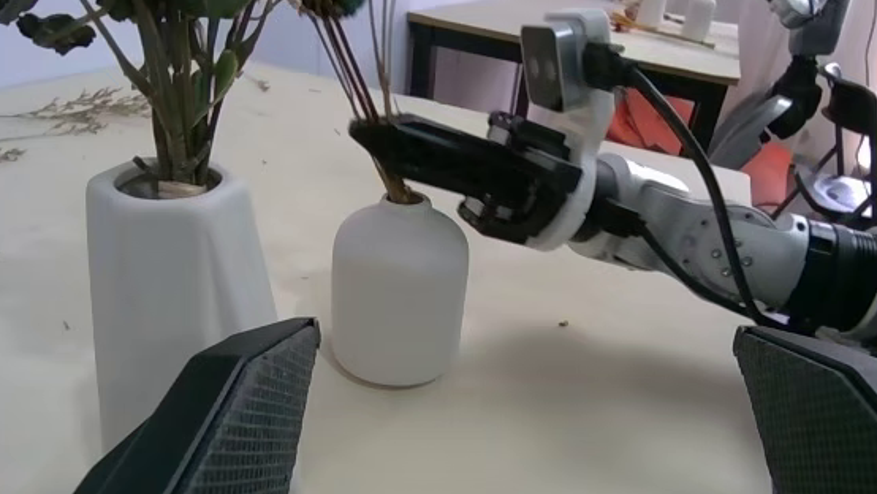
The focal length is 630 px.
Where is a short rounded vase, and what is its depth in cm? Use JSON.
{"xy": [396, 292], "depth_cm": 30.8}
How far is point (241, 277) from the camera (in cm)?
19.5
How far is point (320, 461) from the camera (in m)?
0.288
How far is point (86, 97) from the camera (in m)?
0.668
